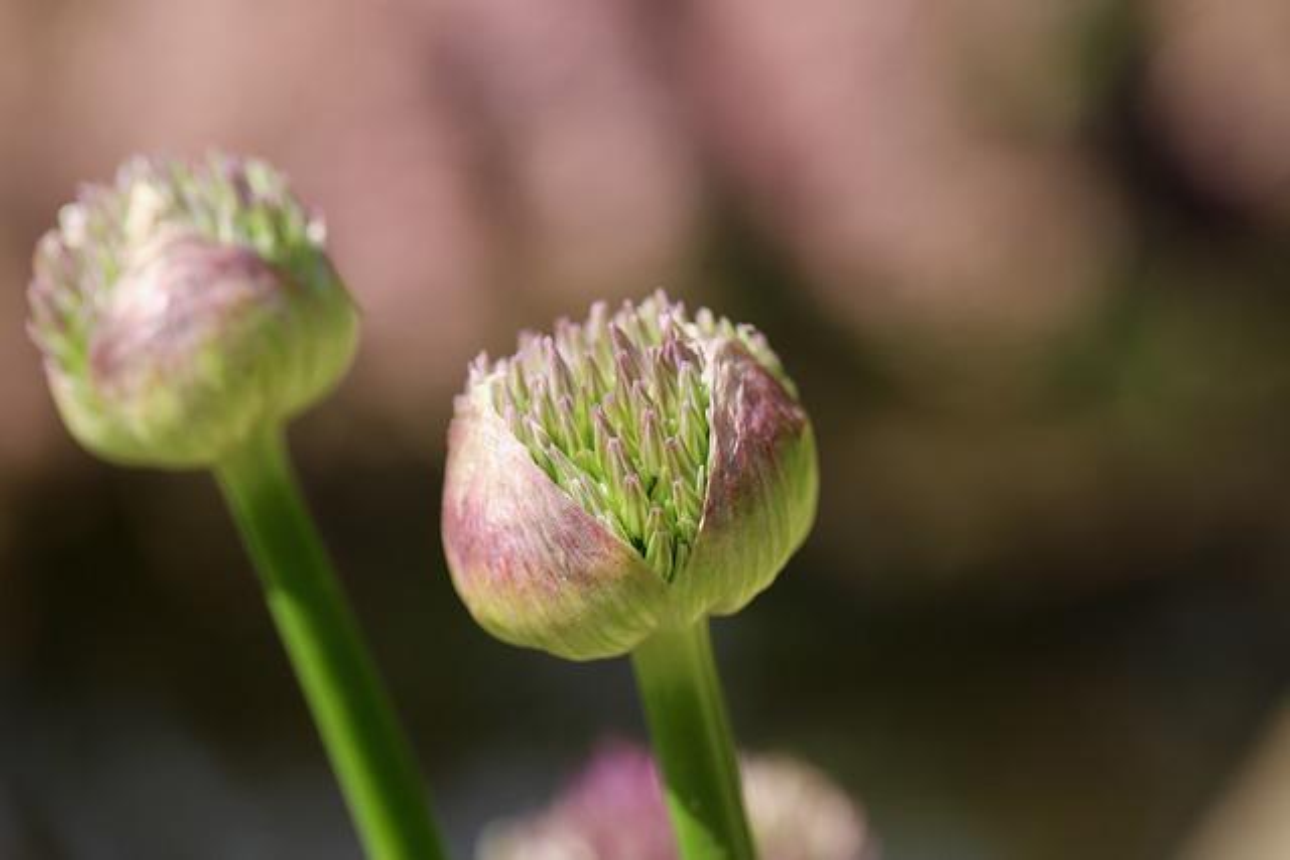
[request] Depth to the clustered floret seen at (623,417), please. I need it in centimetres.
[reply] Its depth is about 34.7 centimetres.
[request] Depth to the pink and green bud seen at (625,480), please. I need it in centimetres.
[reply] Its depth is about 34.6 centimetres.
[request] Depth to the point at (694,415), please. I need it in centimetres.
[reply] Its depth is about 34.7 centimetres.
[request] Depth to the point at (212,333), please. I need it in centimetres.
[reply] Its depth is about 39.0 centimetres.
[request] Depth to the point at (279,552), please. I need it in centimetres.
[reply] Its depth is about 40.7 centimetres.
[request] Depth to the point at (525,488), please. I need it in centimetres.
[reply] Its depth is about 34.8 centimetres.
